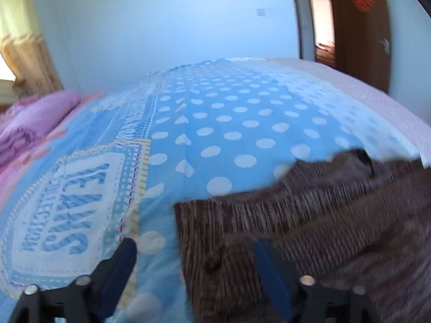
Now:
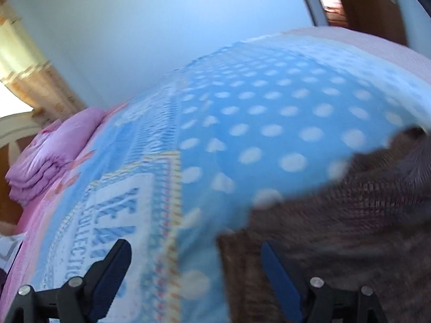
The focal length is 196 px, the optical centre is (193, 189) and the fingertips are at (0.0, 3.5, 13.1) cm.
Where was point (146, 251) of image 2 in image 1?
[111, 215]
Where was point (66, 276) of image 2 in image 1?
[26, 238]
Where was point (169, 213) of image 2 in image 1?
[134, 186]
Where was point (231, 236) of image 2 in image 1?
[187, 203]
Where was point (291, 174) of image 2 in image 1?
[241, 169]
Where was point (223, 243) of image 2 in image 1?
[179, 209]
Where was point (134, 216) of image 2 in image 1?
[102, 186]
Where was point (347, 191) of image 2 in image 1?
[288, 187]
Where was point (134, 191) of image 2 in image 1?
[105, 166]
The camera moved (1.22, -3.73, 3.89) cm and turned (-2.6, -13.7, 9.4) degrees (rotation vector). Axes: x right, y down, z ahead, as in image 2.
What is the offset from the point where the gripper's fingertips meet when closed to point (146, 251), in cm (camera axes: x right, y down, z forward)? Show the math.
Same point in image 1: (111, 215)
Lens distortion: small
Corrected for the turn = (111, 215) rotated by (2.6, 13.7, -9.4) degrees = (166, 213)
Parallax in y = 213 − 251 = -38 px
Pixels from centre = 213 − 189 = 24 px
Depth = (focal length × move down − pixels from centre × move ahead) ÷ parallax = (196 × (-3.73) − 24 × 3.89) ÷ (-38) = (-731.08 − 93.36) ÷ (-38) = -824.44 ÷ (-38) = 21.7 cm
Right of the camera ≈ -5.5 cm
Down from the camera ≈ 7.3 cm
Offset = (right, down, depth) − fingertips = (-5.5, 7.3, 21.7) − (0.0, 3.5, 13.1) = (-5.5, 3.8, 8.6) cm
Would the fingertips close on that exact spot? no
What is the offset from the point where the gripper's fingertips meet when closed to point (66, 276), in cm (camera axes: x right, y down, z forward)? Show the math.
Same point in image 1: (26, 238)
Lens distortion: too large to triangulate
Estimated depth ≈ 24.5 cm
Right of the camera ≈ -20.6 cm
Down from the camera ≈ 14.1 cm
Offset = (right, down, depth) − fingertips = (-20.6, 14.1, 24.5) − (0.0, 3.5, 13.1) = (-20.6, 10.6, 11.4) cm
Would the fingertips close on that exact spot? no
